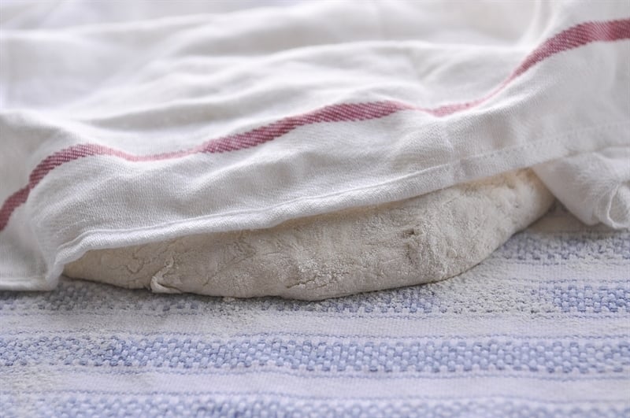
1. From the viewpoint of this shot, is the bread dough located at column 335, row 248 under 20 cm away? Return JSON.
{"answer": false}
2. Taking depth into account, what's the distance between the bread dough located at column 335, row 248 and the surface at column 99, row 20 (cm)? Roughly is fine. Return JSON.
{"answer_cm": 20}
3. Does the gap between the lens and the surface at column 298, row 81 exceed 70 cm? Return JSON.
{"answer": false}
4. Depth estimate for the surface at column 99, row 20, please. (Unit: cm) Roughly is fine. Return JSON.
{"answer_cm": 57}
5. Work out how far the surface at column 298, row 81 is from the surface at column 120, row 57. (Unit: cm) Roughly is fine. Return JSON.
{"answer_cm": 10}
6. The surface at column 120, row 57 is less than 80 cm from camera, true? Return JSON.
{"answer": true}
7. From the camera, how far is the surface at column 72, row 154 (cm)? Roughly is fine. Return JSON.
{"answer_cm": 46}
